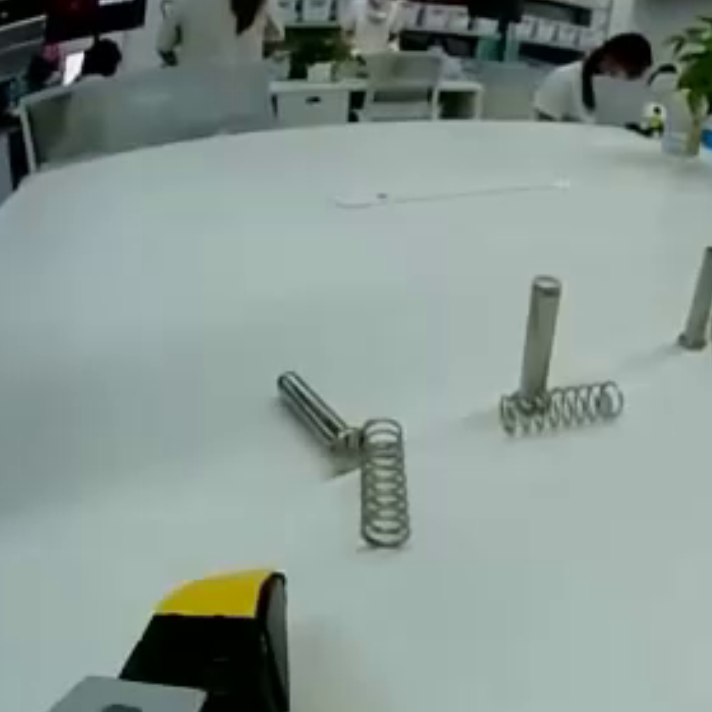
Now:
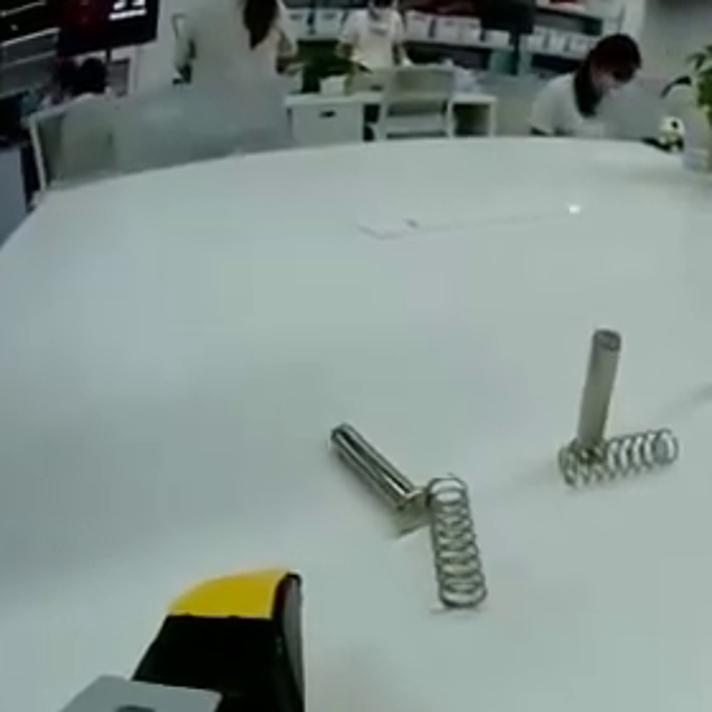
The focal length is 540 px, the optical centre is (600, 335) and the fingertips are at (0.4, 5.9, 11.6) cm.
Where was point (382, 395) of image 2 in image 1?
[333, 349]
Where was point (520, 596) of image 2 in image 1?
[448, 538]
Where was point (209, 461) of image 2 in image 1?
[162, 410]
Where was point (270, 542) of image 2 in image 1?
[211, 487]
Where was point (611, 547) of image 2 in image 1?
[546, 494]
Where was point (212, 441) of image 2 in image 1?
[166, 392]
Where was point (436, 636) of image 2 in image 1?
[361, 576]
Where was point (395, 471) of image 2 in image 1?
[333, 415]
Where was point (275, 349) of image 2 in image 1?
[237, 309]
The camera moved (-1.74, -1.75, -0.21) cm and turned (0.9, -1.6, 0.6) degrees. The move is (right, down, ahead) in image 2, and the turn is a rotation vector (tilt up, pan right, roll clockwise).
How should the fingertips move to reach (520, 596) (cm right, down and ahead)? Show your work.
Match in image 1: (448, 538)
Lens distortion: too large to triangulate
Depth by eye ≈ 16.3 cm
Right of the camera ≈ -2.7 cm
Down from the camera ≈ 8.6 cm
From the fingertips = (right, down, depth) - fingertips = (-2.7, 8.6, 16.3) - (0.4, 5.9, 11.6) = (-3.1, 2.7, 4.7) cm
Between the fingers? no
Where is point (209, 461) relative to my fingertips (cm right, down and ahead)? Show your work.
Match in image 1: (162, 410)
Lens distortion: too large to triangulate
Depth by eye ≈ 18.3 cm
Right of the camera ≈ -16.8 cm
Down from the camera ≈ 5.4 cm
From the fingertips = (right, down, depth) - fingertips = (-16.8, 5.4, 18.3) - (0.4, 5.9, 11.6) = (-17.2, -0.5, 6.7) cm
Between the fingers? no
